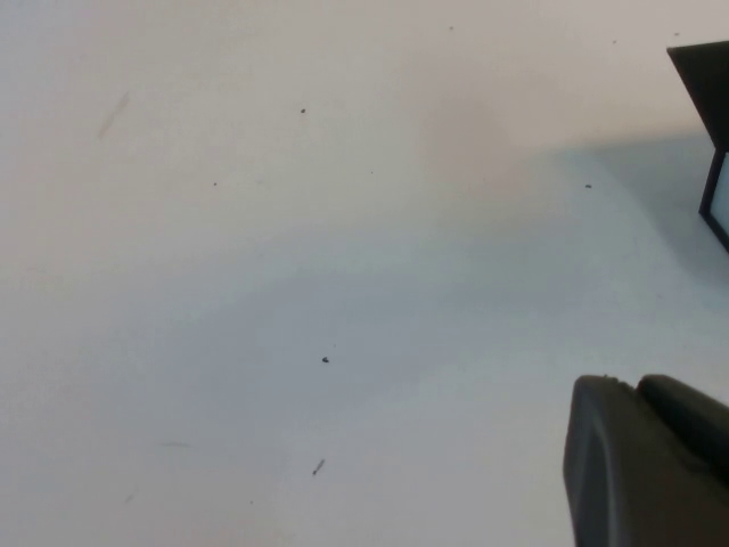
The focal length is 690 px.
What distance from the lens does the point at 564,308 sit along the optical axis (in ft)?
1.093

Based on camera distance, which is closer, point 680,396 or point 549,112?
point 680,396

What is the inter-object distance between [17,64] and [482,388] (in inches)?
22.60

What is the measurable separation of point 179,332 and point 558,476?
201 mm

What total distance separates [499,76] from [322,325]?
266 mm

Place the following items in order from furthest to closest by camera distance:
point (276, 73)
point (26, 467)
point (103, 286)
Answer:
point (276, 73), point (103, 286), point (26, 467)

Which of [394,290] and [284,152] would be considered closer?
[394,290]

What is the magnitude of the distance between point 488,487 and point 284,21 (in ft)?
1.673

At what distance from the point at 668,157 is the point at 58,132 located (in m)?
0.442

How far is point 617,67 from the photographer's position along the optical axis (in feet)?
1.613

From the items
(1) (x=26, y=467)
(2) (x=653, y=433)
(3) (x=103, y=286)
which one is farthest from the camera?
(3) (x=103, y=286)

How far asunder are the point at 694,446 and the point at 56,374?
0.331 metres

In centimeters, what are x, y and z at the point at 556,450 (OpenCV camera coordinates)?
(7.9, 6.8, 27.8)

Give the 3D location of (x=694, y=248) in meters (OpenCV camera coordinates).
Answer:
(0.168, -0.017, 0.349)

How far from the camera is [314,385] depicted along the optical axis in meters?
0.321

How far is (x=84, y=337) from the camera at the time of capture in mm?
368

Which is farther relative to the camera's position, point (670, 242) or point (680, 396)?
point (670, 242)

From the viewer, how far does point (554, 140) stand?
1.438 ft

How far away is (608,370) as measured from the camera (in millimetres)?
303

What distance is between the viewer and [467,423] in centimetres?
29.4

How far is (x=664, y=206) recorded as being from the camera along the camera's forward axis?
1.234ft

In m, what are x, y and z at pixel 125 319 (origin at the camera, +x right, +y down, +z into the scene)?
(-0.127, 0.020, 0.374)

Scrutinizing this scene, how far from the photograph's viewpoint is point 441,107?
19.30 inches
